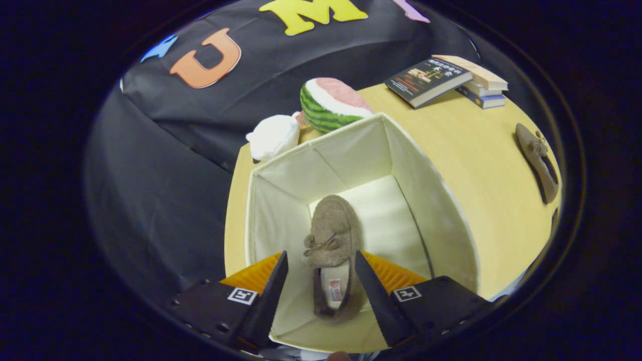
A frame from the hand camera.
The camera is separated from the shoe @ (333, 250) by 227 millimeters.
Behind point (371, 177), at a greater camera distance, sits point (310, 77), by 235 millimeters.
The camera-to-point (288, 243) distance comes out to 226 millimeters.
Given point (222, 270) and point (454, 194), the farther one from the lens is point (222, 270).
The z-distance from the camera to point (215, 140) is 678 millimeters.
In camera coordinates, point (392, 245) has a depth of 217 millimeters.
